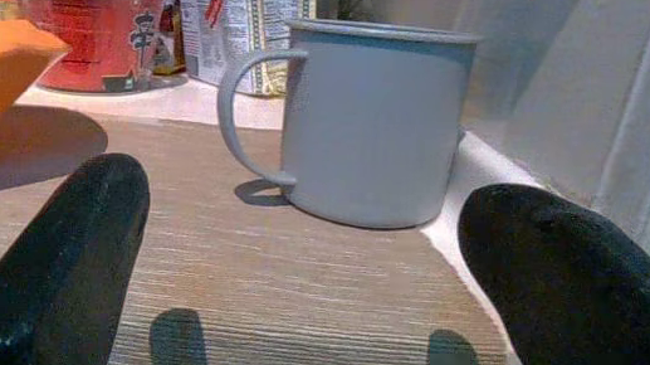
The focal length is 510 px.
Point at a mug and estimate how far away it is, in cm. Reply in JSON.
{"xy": [374, 89], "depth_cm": 19.1}
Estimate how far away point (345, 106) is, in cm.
19.7
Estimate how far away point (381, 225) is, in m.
0.210
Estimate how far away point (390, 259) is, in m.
0.188
